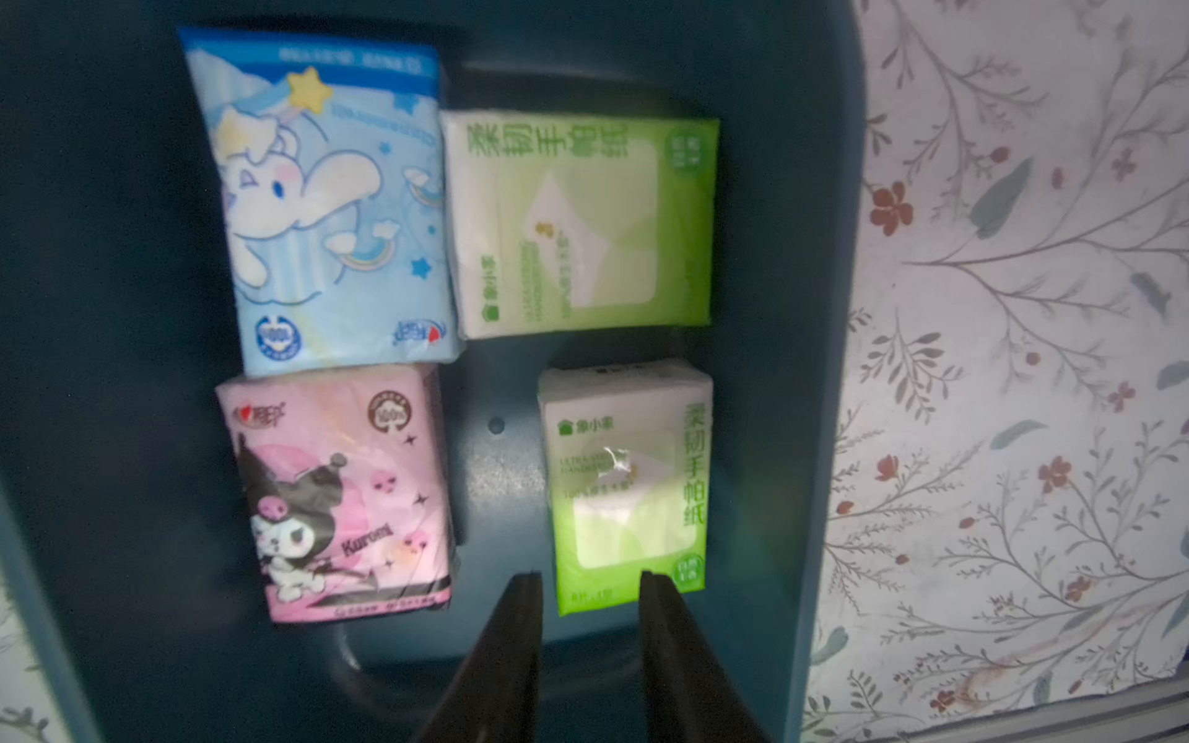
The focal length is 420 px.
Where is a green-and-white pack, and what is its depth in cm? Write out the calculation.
Location: (579, 197)
Edges: (452, 225), (713, 215)
Size in the image = √((713 − 452)² + (225 − 215)²) = 261 px
Actual size ≈ 6.9 cm
Distance = focal length × actual size ÷ size in the image = 420 × 6.9 ÷ 261 = 11.1 cm
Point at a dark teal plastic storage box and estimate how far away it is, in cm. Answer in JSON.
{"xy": [171, 661], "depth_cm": 9.6}
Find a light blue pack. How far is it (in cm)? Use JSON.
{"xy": [319, 109], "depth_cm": 9.3}
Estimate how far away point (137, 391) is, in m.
0.09
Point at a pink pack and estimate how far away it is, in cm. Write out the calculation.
Location: (336, 439)
Edges: (325, 371), (349, 617)
Size in the image = √((349 − 325)² + (617 − 371)²) = 247 px
Actual size ≈ 7.0 cm
Distance = focal length × actual size ÷ size in the image = 420 × 7.0 ÷ 247 = 11.9 cm
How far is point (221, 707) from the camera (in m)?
0.11
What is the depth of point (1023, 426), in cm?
19.3
